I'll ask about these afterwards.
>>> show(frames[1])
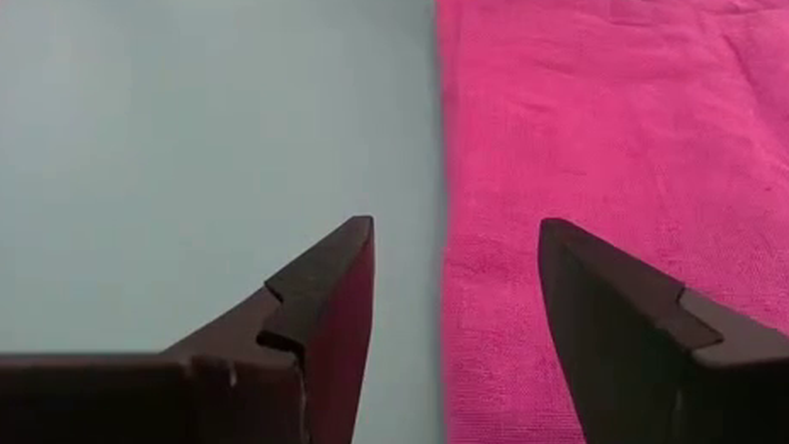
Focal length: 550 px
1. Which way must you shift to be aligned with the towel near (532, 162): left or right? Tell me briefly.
Right, as far as I can tell.
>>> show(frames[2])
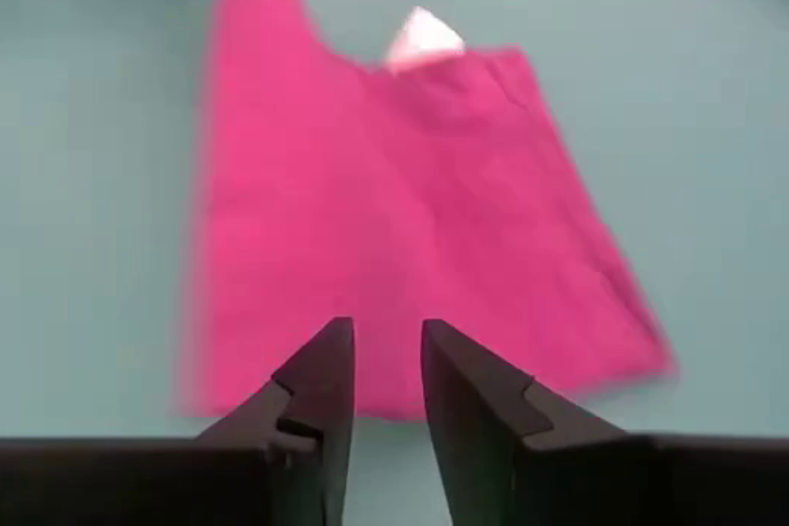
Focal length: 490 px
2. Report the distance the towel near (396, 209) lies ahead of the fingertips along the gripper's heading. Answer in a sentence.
That'd be 17.3 cm.
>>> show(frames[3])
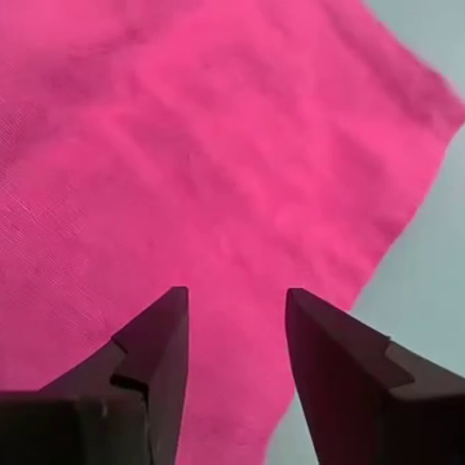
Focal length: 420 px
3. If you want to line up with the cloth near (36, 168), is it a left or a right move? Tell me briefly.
Left!
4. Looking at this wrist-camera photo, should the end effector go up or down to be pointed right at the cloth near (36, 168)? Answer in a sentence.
That's a move up.
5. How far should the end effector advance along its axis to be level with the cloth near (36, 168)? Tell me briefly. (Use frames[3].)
Roughly 2.5 cm ahead of the tips.
